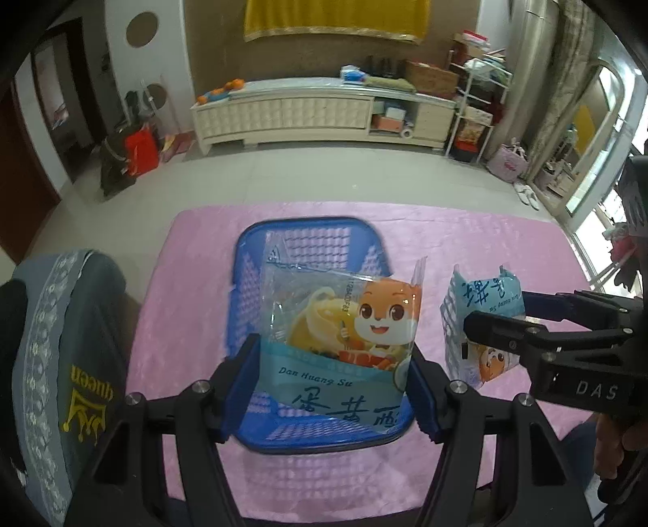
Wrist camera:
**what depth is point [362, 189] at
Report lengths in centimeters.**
121 centimeters

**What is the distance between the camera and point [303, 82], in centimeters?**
117 centimeters

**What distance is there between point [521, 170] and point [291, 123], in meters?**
1.67 meters

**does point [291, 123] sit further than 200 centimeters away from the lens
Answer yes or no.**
No

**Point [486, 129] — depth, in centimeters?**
127 centimeters

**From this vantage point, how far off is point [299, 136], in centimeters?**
138 centimeters

